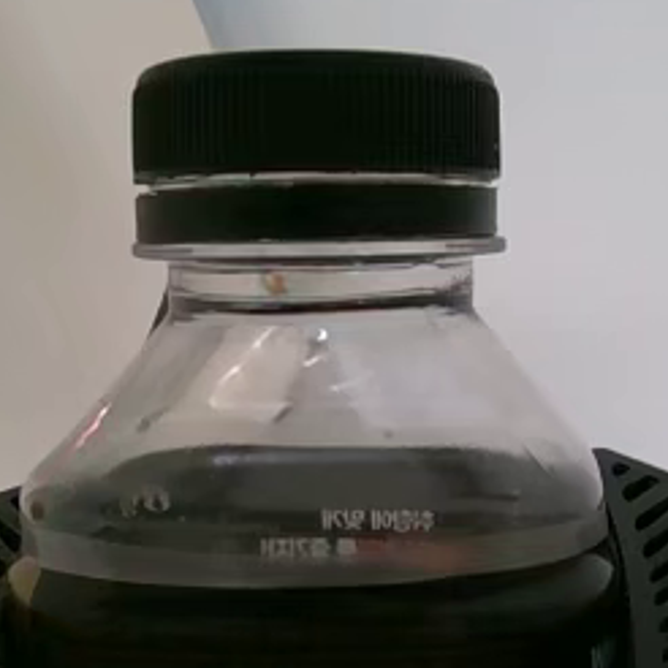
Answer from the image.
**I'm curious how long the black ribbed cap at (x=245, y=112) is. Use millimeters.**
The overall length of the black ribbed cap at (x=245, y=112) works out to 35 millimetres.

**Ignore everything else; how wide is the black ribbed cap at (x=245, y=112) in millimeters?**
The black ribbed cap at (x=245, y=112) has a width of 10 millimetres.

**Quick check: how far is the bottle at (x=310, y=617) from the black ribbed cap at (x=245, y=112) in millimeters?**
Between the bottle at (x=310, y=617) and the black ribbed cap at (x=245, y=112), the distance is 46 millimetres.

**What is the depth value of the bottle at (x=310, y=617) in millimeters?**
From the look of it, the bottle at (x=310, y=617) is 88 millimetres from the camera.

